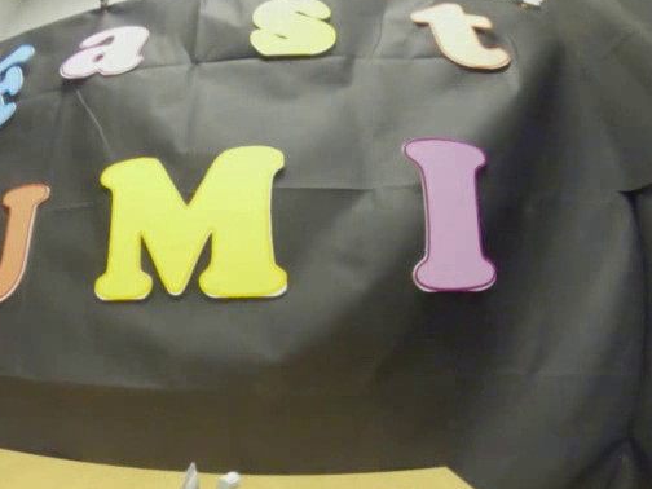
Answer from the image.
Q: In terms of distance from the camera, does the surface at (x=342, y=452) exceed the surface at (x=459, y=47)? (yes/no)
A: no
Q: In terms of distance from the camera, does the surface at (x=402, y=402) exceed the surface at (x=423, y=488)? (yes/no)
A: yes
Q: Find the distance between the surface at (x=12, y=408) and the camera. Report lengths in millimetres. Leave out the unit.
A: 589
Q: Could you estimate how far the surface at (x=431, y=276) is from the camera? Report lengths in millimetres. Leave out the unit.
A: 684
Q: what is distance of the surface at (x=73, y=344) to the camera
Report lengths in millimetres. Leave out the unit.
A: 646
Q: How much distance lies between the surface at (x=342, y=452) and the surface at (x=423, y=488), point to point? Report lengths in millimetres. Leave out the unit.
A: 166
